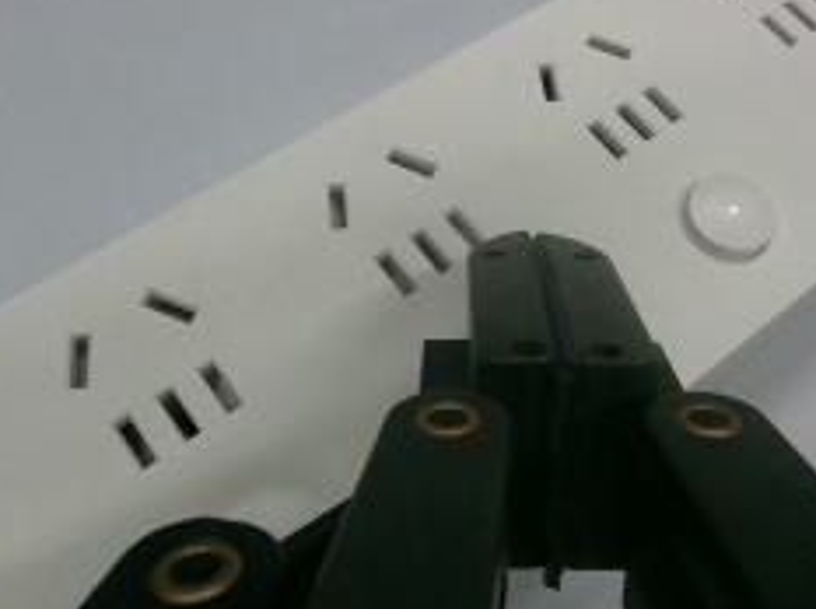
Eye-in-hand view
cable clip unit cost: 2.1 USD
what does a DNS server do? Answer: It translates domain names into IP addresses.
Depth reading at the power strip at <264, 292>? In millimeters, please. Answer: Approx. 112 mm.
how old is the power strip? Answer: I can't tell its age from the photo.
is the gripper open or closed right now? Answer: Closed, jaws together.
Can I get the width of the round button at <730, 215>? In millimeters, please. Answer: Approx. 16 mm.
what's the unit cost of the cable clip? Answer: The cable clip costs 2.1 USD per unit.
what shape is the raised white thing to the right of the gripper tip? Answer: It's round, like a low dome.
